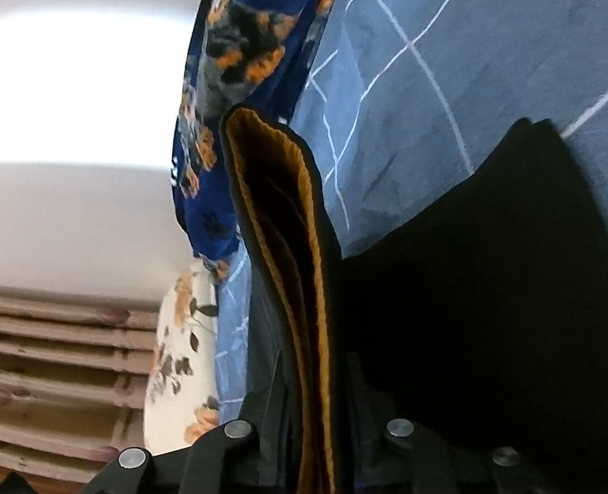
Please determine how far apart pixel 478,85 and pixel 422,251 are. Measure in mm.
=> 83
How far away from the viewer does pixel 422,251 sit (mm)?
=> 140
Compute the depth of pixel 240,435 in camera coordinates. Measure in mm.
=> 73
I'm wondering how far pixel 360,479 is from pixel 367,136. Measure in mm.
=> 211
Give me the depth of pixel 62,184. Measure in mm.
=> 705
